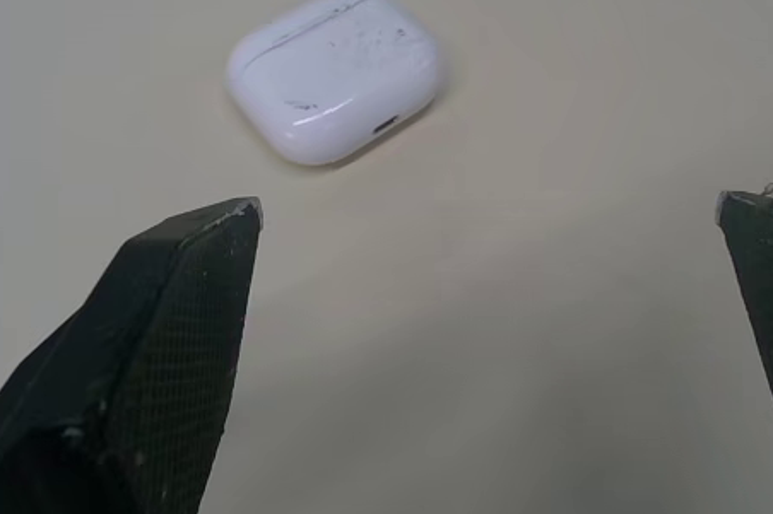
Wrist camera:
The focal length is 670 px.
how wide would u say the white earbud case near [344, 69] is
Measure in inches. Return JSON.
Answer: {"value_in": 1.9}
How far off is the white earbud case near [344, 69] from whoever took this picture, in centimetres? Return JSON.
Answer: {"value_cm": 16.1}
